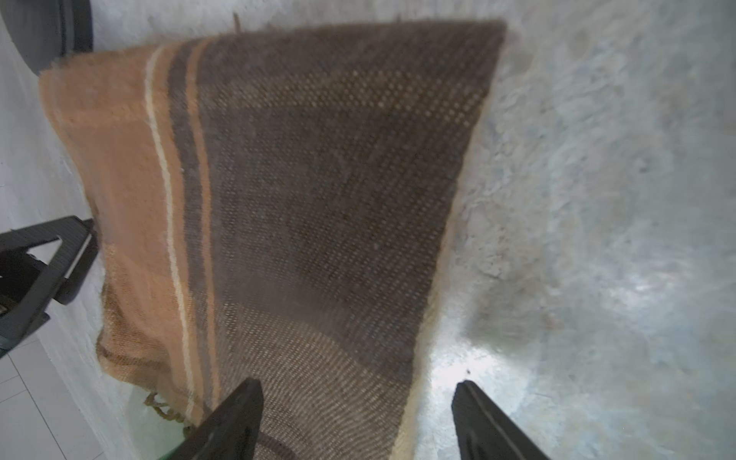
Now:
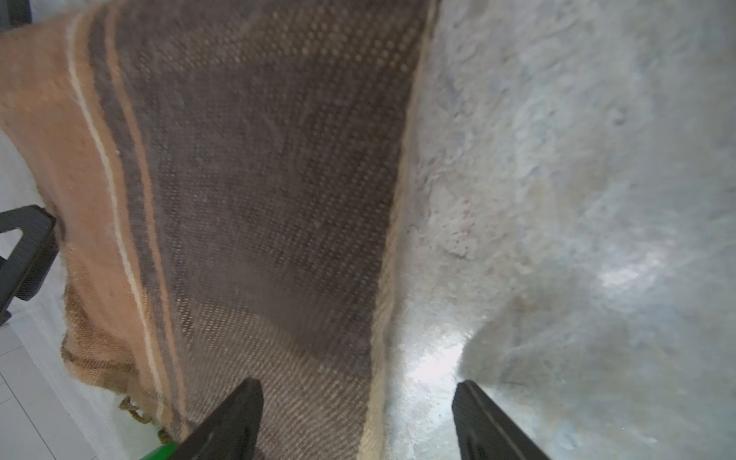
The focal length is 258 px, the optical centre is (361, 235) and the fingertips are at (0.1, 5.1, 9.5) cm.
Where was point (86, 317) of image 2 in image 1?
[122, 316]
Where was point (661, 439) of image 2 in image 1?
[677, 451]
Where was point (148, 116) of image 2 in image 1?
[219, 142]
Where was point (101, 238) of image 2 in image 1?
[151, 244]
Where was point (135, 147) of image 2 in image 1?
[200, 167]
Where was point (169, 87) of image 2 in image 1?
[244, 120]
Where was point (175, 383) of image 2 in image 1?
[210, 382]
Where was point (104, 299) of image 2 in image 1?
[143, 300]
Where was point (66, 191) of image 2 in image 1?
[119, 200]
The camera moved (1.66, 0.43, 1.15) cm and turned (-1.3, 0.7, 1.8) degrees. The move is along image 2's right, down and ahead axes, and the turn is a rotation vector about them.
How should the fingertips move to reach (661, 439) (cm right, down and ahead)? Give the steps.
Same point in image 1: (677, 451)
Lens distortion: small, but non-square pixels can throw off triangulation
Estimated depth ≈ 7.8 cm
Right of the camera ≈ 9.1 cm
Down from the camera ≈ 5.8 cm
Offset = (right, down, depth) - fingertips = (9.1, 5.8, 7.8) - (0.1, 5.1, 9.5) = (9.0, 0.7, -1.7) cm
Would closing now pinch that exact spot? no
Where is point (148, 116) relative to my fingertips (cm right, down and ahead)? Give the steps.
Same point in image 1: (219, 142)
Lens distortion: small
With the camera's turn undone = (219, 142) rotated by (1.3, -0.7, -1.8) degrees = (211, 139)
Disparity in x = 211 - 148 = 63 px
Pixels from centre = 211 - 361 = -150 px
Depth = (focal length * move right - pixels from centre * move ahead) / disparity = (258 * 1.66 - (-150) * 1.15) / 63 = (428.28 - (-172.5)) / 63 = 600.78 / 63 = 9.5 cm
Right of the camera ≈ -7.9 cm
Down from the camera ≈ -4.1 cm
Offset = (right, down, depth) - fingertips = (-7.9, -4.1, 9.5) - (0.1, 5.1, 9.5) = (-8.0, -9.2, 0.0) cm
Would closing now pinch that exact spot? no
